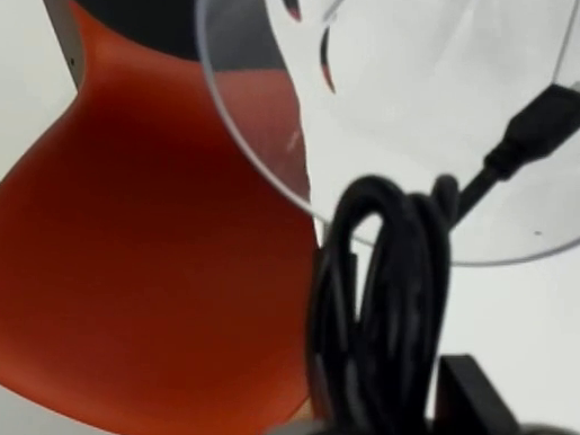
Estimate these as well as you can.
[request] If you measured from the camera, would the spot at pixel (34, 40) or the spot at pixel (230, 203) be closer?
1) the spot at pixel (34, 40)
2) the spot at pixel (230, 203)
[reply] 2)
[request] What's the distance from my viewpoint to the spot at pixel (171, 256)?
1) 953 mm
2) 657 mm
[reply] 2)
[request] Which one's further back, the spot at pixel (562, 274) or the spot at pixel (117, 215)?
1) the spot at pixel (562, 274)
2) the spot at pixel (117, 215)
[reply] 2)
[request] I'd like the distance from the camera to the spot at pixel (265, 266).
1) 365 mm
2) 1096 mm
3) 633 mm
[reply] 3)
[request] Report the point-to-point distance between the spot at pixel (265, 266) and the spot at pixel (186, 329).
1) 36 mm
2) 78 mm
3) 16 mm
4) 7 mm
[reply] 2)
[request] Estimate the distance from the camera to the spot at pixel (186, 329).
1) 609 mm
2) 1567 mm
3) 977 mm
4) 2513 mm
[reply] 1)
